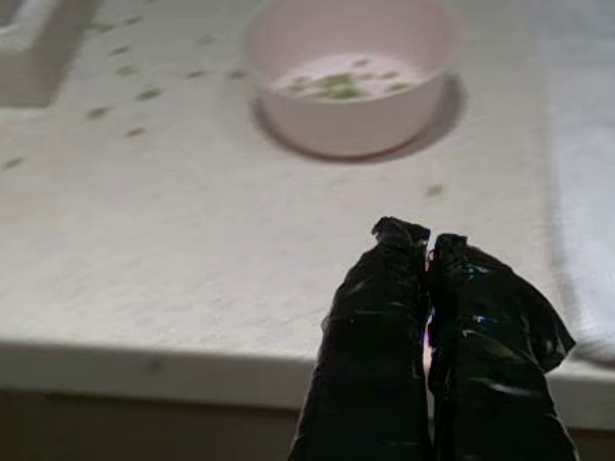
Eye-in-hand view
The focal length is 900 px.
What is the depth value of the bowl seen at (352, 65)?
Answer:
56.8 centimetres
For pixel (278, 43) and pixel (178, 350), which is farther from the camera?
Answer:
Pixel (278, 43)
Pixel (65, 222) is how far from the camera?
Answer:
47.8 centimetres
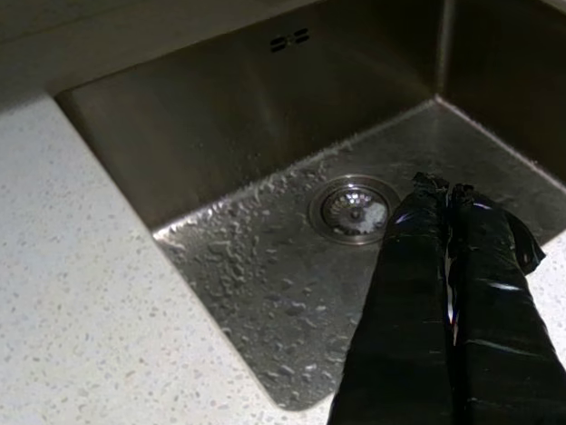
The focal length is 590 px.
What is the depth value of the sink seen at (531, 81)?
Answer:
70.7 centimetres
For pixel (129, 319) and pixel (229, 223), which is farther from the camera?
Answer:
Pixel (229, 223)
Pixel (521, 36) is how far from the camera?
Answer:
69.4 centimetres
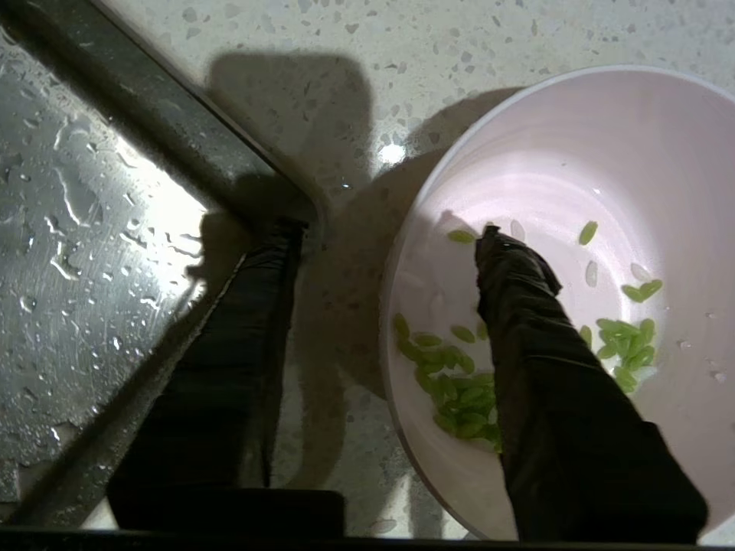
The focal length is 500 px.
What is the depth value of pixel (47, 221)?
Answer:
33.2 centimetres
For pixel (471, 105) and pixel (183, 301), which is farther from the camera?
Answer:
Pixel (183, 301)
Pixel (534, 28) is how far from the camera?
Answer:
17.7 centimetres
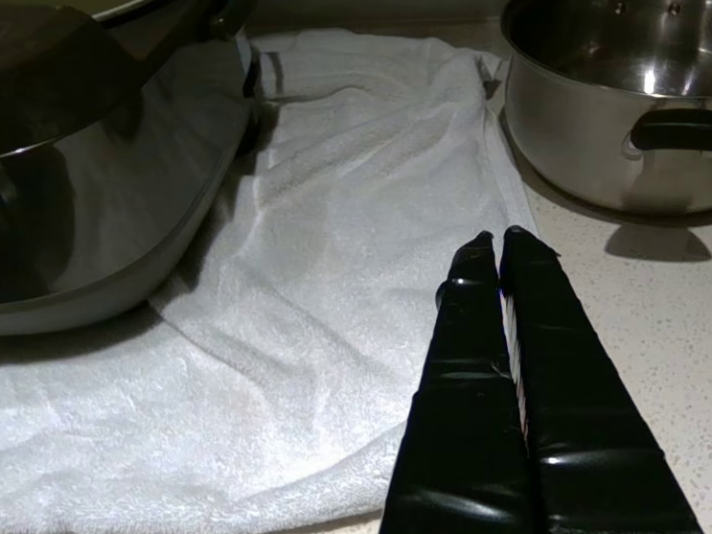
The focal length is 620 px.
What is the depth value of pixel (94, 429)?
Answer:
38.5 centimetres
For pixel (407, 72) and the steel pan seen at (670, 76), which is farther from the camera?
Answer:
Pixel (407, 72)
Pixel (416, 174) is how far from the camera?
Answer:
53.0 centimetres
